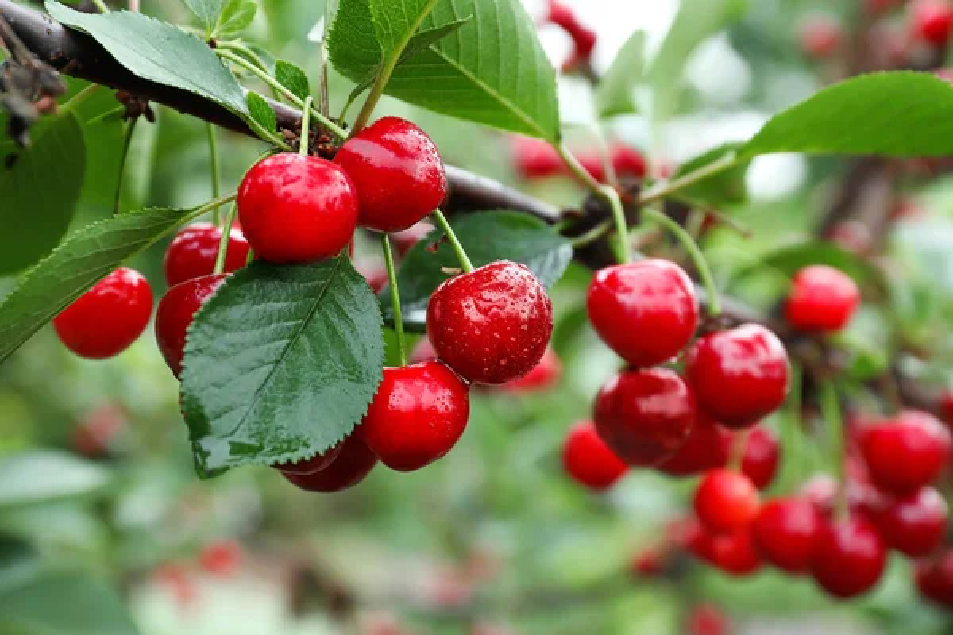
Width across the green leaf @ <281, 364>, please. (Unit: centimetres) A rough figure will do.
3 cm.
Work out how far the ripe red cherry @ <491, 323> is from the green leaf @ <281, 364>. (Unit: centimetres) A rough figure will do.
3 cm.
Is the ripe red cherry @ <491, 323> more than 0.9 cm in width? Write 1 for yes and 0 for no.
1
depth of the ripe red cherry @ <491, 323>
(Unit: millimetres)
213 mm.
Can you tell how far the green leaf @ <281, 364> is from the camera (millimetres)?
201 mm.
